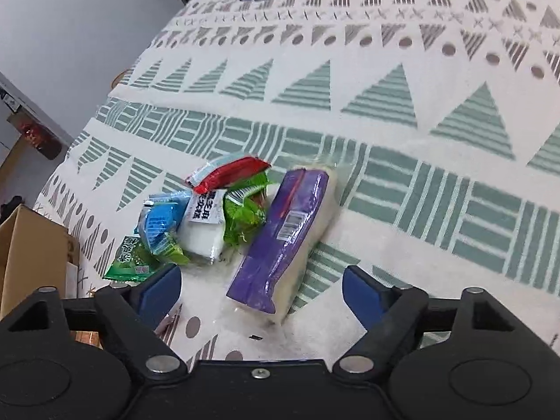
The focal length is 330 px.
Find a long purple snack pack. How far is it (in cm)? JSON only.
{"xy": [299, 198], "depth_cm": 22.3}
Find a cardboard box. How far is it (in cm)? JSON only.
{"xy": [29, 252], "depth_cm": 29.1}
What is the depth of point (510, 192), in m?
0.180
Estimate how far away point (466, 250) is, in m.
0.180
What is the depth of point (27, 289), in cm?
26.5
